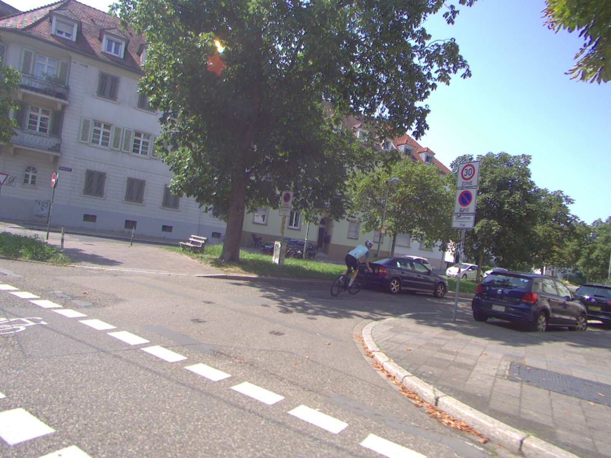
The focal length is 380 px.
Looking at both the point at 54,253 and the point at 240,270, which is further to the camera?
the point at 240,270

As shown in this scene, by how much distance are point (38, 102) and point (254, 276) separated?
21601 mm

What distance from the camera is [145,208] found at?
92.5 ft

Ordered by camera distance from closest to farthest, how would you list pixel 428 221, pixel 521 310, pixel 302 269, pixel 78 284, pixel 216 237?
1. pixel 78 284
2. pixel 521 310
3. pixel 302 269
4. pixel 428 221
5. pixel 216 237

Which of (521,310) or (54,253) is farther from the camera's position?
(54,253)

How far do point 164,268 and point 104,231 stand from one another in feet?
56.1

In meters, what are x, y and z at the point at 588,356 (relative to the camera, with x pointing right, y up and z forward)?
(5.01, -2.17, 6.47)

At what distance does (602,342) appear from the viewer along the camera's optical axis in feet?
26.2

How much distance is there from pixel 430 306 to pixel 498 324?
210 centimetres

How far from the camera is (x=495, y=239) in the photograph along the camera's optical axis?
2735cm

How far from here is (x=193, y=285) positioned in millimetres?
9871

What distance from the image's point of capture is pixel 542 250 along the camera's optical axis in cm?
2578

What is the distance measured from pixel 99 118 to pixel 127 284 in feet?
72.9

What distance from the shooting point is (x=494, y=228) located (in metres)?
22.9

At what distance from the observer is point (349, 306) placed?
9.44m

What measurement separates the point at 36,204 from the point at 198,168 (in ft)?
51.6

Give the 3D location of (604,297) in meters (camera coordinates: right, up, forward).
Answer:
(9.84, -2.18, 12.05)

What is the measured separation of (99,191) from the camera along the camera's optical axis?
87.4ft

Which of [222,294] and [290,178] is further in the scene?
[290,178]

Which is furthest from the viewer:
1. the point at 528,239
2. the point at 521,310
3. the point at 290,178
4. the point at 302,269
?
the point at 528,239

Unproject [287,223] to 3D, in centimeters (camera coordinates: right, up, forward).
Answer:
(-162, 48, 3462)

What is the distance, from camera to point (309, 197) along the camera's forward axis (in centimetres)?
1726

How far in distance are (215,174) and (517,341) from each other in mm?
10669
